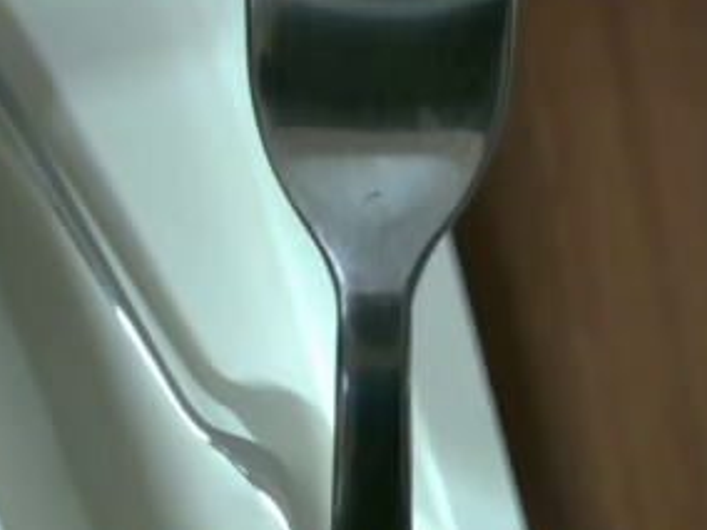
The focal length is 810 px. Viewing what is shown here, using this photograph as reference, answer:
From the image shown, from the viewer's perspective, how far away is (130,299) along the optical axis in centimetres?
22.0

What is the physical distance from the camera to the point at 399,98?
8.4 cm

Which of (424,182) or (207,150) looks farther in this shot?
(207,150)

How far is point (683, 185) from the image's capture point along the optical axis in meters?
0.284

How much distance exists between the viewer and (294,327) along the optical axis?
0.237 metres

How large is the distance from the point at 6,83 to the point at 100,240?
45 mm

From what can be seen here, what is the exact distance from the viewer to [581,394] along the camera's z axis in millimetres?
275

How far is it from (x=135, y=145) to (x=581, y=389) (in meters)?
0.165

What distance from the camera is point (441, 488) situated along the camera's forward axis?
205 mm

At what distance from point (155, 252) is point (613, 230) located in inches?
6.01

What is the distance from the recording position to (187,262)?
0.225 m

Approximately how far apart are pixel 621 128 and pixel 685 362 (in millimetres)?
88

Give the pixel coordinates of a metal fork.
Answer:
(372, 145)

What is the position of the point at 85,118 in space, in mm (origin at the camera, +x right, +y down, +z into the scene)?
(-70, -38, 213)

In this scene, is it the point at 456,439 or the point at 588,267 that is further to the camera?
the point at 588,267

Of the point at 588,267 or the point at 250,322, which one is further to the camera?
the point at 588,267

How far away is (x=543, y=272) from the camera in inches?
10.49

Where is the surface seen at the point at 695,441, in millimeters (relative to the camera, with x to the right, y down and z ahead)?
(126, 65, 293)
